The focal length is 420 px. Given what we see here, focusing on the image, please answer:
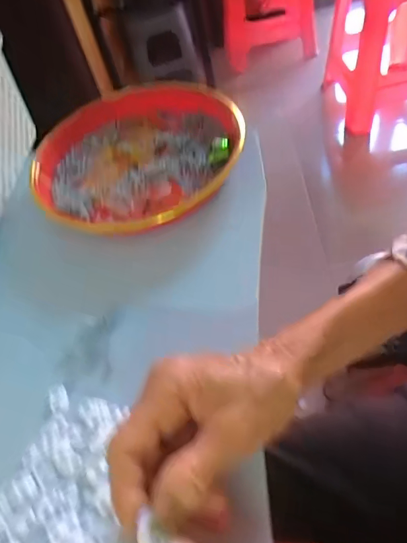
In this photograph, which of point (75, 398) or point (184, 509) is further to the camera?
point (75, 398)

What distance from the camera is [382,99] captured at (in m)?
1.477

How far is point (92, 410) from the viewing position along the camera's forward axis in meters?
0.295

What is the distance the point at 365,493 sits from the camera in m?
0.414

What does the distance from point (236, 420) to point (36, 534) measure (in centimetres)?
15.0

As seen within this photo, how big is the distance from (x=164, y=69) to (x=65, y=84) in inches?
28.96

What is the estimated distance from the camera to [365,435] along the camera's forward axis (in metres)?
0.433

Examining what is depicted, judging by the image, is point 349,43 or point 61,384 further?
point 349,43

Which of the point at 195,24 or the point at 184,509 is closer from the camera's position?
the point at 184,509

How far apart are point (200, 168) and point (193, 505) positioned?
314mm

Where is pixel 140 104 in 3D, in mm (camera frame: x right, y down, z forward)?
(-76, -200, 504)

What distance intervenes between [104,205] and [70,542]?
11.43 inches

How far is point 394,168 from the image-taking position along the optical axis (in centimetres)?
167.9

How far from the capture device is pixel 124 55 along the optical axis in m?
2.518

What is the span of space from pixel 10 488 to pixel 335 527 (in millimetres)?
312

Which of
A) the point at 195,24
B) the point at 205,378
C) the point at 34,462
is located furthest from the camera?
the point at 195,24

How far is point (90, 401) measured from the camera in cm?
30.0

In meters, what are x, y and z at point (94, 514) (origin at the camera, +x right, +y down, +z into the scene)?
(-0.066, 0.147, 0.254)

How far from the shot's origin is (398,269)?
0.281m

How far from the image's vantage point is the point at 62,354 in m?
0.336

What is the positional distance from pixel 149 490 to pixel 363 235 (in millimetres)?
1805

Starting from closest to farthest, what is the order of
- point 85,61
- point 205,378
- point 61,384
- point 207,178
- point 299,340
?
point 205,378 → point 299,340 → point 61,384 → point 207,178 → point 85,61

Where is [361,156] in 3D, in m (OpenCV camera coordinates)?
(0.618, -0.448, 1.642)
